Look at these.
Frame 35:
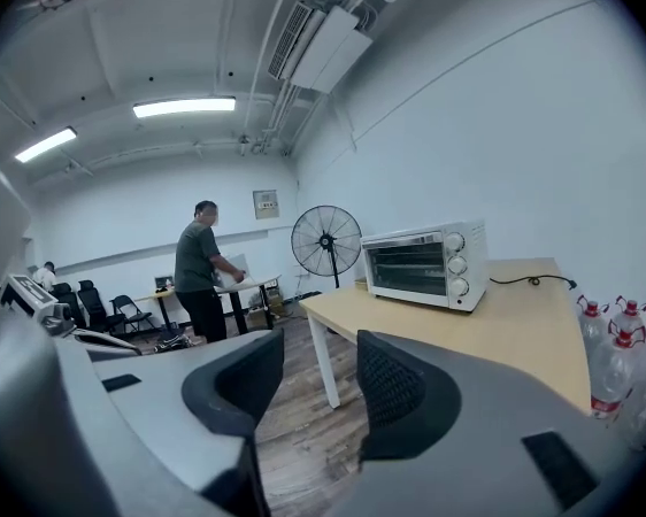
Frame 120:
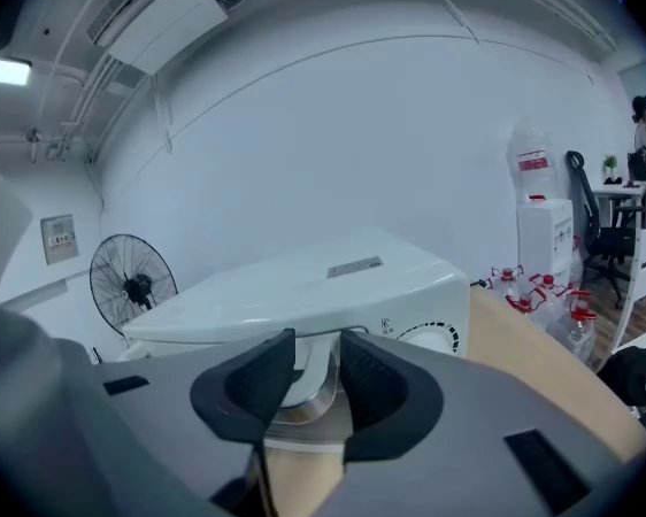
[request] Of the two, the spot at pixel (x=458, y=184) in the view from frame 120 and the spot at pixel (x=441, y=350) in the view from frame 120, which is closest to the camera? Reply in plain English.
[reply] Comparing how far the spot at pixel (x=458, y=184) in the view from frame 120 and the spot at pixel (x=441, y=350) in the view from frame 120 are from the camera, the nearer is the spot at pixel (x=441, y=350) in the view from frame 120.
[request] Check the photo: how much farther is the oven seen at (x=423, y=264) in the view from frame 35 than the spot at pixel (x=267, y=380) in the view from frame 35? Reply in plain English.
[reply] The difference in camera distance, the oven seen at (x=423, y=264) in the view from frame 35 minus the spot at pixel (x=267, y=380) in the view from frame 35, is 0.45m.
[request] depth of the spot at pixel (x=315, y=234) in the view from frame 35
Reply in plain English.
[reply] Relative to the camera, the spot at pixel (x=315, y=234) in the view from frame 35 sits at a depth of 1.94m.
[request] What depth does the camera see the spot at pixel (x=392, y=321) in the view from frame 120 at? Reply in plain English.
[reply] In camera coordinates, the spot at pixel (x=392, y=321) in the view from frame 120 has a depth of 0.10m.
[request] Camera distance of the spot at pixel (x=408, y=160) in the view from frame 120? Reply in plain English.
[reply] The spot at pixel (x=408, y=160) in the view from frame 120 appears at a camera distance of 0.81m.
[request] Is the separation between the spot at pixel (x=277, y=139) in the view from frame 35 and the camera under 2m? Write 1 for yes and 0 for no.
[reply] 0
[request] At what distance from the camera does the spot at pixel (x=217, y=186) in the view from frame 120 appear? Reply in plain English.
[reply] Relative to the camera, the spot at pixel (x=217, y=186) in the view from frame 120 sits at a depth of 1.01m.
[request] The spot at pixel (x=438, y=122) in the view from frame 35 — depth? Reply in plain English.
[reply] The distance between the camera and the spot at pixel (x=438, y=122) in the view from frame 35 comes out to 0.96m.
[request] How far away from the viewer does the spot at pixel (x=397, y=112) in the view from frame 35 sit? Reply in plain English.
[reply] Relative to the camera, the spot at pixel (x=397, y=112) in the view from frame 35 sits at a depth of 1.22m.
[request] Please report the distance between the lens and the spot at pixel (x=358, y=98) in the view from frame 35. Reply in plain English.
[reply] The spot at pixel (x=358, y=98) in the view from frame 35 appears at a camera distance of 1.53m.
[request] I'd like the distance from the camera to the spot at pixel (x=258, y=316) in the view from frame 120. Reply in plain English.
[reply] The depth of the spot at pixel (x=258, y=316) in the view from frame 120 is 0.12m.
